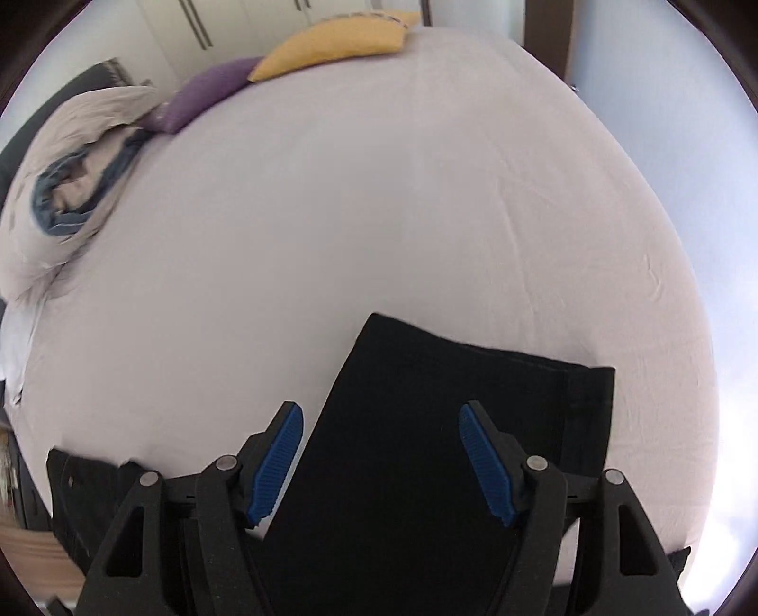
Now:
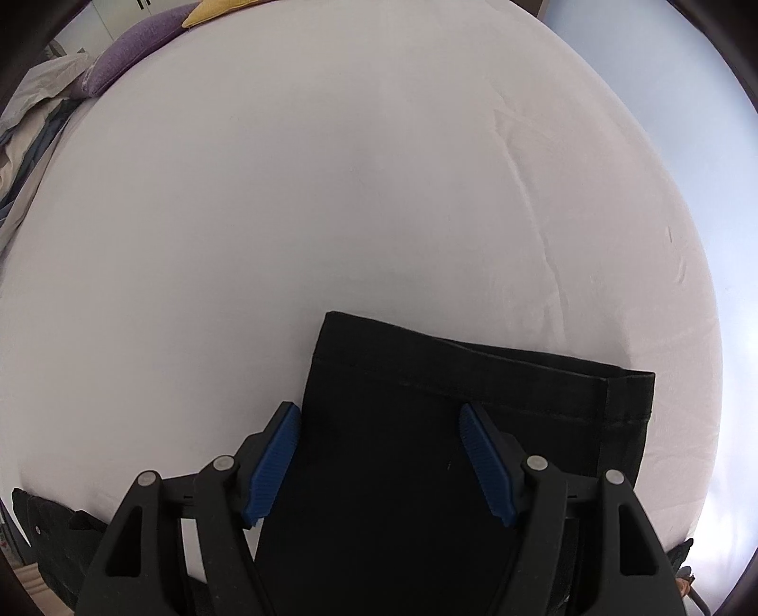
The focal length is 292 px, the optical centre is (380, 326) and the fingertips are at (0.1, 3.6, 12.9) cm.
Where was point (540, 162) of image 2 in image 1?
[530, 215]
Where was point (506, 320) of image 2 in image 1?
[490, 330]
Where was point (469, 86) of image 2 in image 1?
[480, 155]
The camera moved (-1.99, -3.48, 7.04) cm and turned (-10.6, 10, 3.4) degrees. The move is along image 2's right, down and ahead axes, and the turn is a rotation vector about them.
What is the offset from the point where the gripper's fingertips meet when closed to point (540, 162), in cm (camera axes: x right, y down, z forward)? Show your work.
Same point in image 1: (530, 215)
Lens distortion: too large to triangulate
Depth ≈ 16.6 cm
Right of the camera ≈ 11.8 cm
Down from the camera ≈ -12.1 cm
From the fingertips = (right, down, depth) - fingertips = (11.8, -12.1, 16.6) - (0.1, 3.6, 12.9) = (11.7, -15.7, 3.7) cm
If I closed now, would that point be between the fingertips? no
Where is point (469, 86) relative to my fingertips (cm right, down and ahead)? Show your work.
Same point in image 1: (480, 155)
Lens distortion: too large to triangulate
Depth ≈ 18.0 cm
Right of the camera ≈ 7.7 cm
Down from the camera ≈ -20.9 cm
From the fingertips = (right, down, depth) - fingertips = (7.7, -20.9, 18.0) - (0.1, 3.6, 12.9) = (7.6, -24.5, 5.1) cm
If I closed now, would that point be between the fingertips? no
